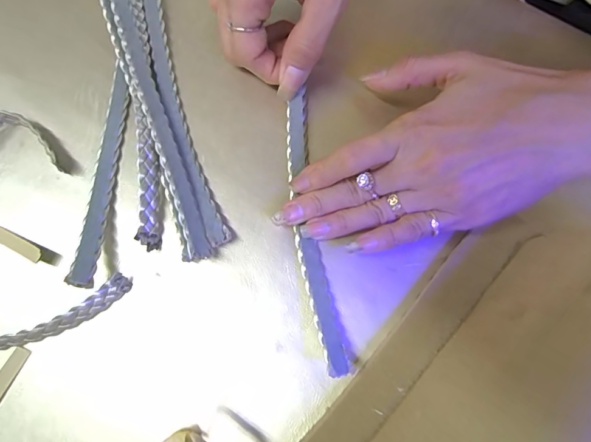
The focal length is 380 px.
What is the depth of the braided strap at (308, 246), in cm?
22.0
